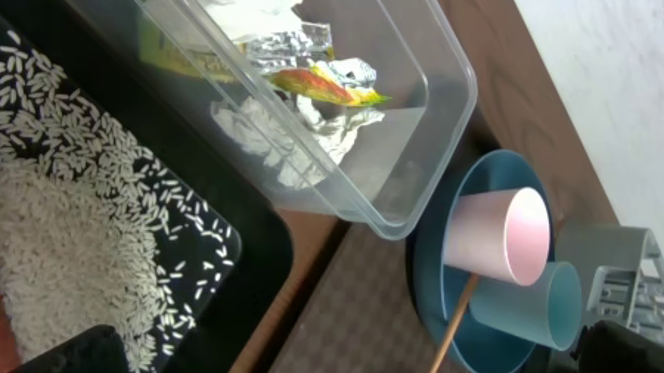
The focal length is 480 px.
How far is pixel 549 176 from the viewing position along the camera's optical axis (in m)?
0.603

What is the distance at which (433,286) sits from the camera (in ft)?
1.224

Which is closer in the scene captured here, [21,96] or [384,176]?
[21,96]

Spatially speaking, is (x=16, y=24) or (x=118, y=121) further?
(x=118, y=121)

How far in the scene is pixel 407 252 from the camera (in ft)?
1.328

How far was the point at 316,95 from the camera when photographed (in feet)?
0.906

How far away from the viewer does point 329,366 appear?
346mm

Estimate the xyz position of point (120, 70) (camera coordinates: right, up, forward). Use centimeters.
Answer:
(-10.7, 5.9, 24.4)

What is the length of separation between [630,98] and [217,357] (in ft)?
1.879

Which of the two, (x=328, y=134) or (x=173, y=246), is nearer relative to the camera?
(x=173, y=246)

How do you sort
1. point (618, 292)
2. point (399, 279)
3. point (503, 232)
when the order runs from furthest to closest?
point (618, 292) → point (399, 279) → point (503, 232)

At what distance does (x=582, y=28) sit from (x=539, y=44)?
0.054 m

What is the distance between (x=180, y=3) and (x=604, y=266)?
1.850 ft

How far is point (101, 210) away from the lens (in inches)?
9.65

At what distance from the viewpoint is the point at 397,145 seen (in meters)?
0.309

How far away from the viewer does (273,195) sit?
30.2cm

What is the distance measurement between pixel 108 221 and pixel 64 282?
0.034 metres

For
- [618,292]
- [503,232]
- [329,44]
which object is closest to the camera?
[329,44]

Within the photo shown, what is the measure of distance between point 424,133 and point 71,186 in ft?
0.658

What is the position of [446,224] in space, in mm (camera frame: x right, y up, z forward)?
(89, -30, 369)

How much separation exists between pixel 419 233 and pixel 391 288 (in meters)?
0.050

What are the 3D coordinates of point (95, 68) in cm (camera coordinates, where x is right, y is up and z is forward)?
(-11.7, 5.9, 24.0)

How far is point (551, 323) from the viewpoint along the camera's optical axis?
0.420 m
